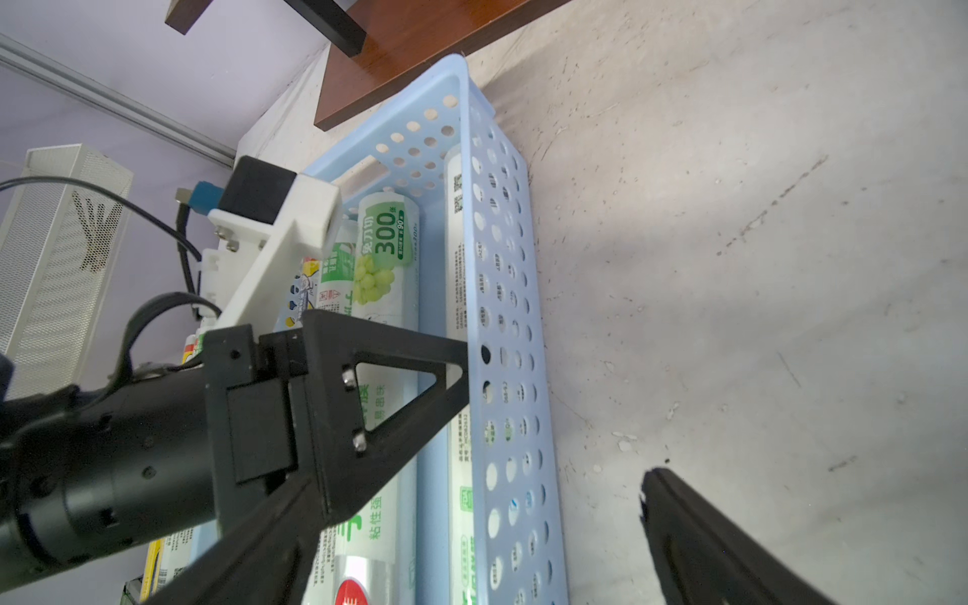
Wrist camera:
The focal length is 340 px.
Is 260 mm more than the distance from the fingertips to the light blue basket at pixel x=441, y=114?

yes

